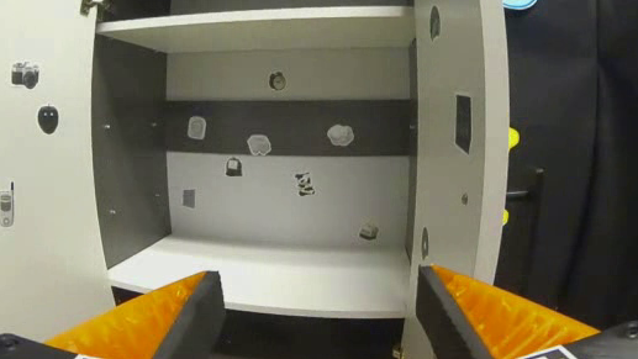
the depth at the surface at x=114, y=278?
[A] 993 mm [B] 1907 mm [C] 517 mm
C
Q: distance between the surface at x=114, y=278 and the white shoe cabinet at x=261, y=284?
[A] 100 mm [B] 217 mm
B
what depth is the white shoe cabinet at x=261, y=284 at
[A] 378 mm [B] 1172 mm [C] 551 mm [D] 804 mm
C
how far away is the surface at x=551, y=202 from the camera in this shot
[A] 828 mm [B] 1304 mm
A
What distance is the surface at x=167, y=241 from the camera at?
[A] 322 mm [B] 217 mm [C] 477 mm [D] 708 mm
D
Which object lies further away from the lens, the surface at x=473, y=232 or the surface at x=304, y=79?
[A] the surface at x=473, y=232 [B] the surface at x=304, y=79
B
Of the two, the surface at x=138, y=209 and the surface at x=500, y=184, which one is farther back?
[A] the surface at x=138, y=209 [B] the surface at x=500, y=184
A
